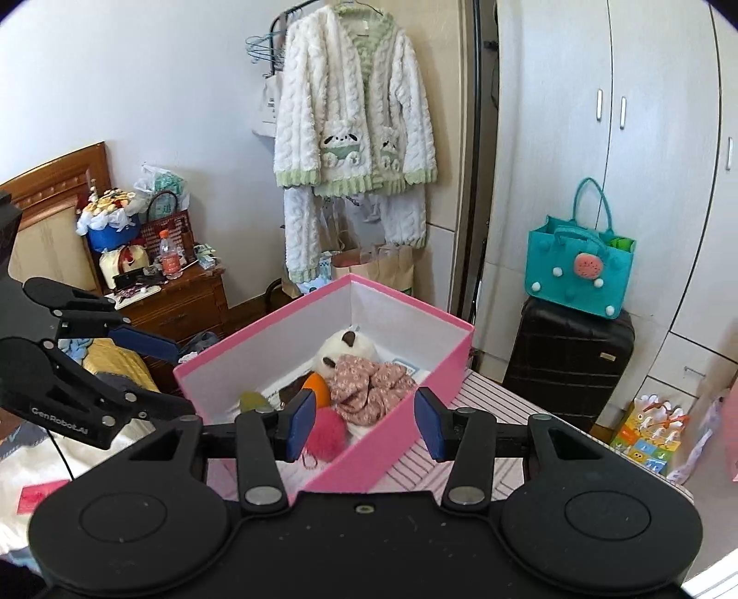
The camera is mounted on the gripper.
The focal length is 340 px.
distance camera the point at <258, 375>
I'd estimate 43.0cm.
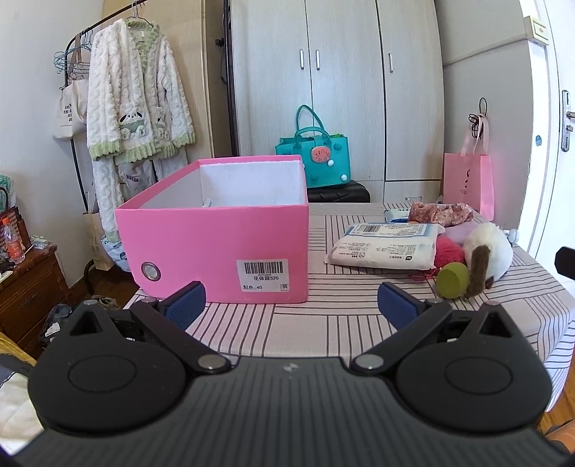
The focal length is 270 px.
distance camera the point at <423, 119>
I'd estimate 116.5cm.
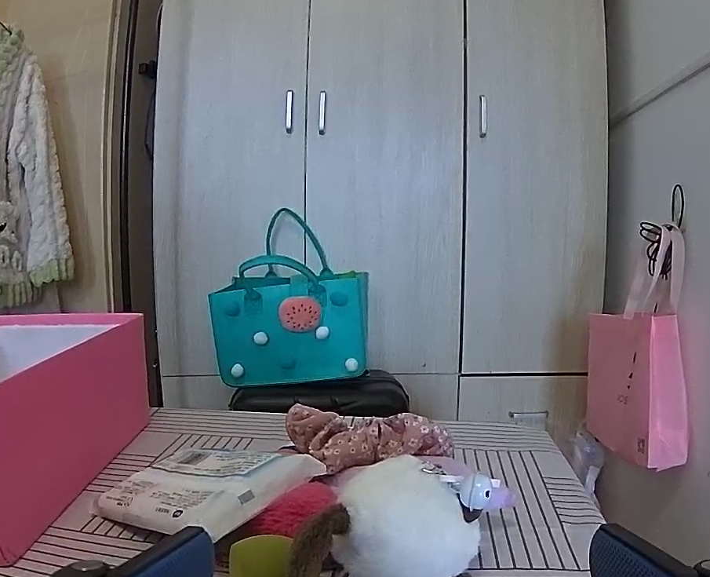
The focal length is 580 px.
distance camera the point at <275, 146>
I'd estimate 128.4cm.
